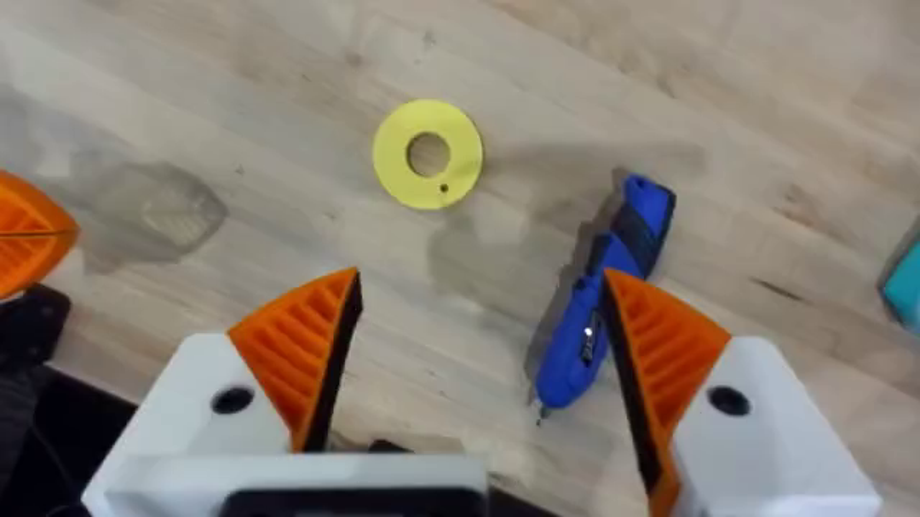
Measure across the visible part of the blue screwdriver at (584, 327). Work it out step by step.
Physical size ≈ 22.6 cm
Edge pixels: (537, 420), (659, 184)
Apparent size = √((659 - 537)² + (420 - 184)²) = 266 px
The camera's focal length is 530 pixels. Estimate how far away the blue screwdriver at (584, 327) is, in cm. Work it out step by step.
Distance = focal length × physical size / apparent size = 530 × 22.6 / 266 = 45.0 cm
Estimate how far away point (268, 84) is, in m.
0.43
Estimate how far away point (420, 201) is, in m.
0.43
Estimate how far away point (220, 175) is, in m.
0.45
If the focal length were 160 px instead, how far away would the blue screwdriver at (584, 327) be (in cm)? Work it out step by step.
Distance = focal length × physical size / apparent size = 160 × 22.6 / 266 = 13.6 cm
